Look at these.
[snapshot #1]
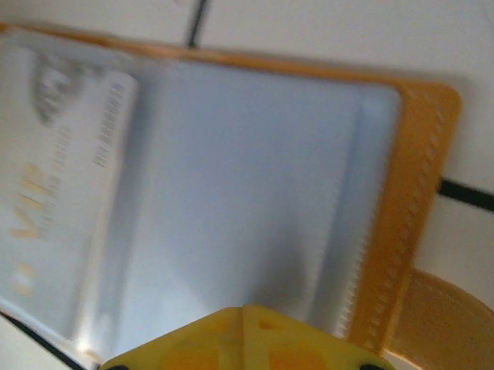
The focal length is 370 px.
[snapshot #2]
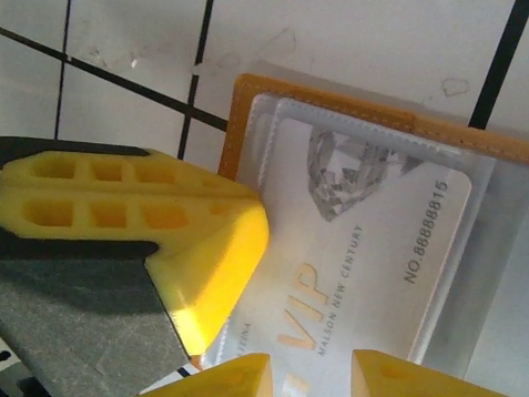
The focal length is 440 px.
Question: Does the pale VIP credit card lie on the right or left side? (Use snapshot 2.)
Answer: right

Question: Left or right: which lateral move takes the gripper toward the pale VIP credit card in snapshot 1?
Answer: left

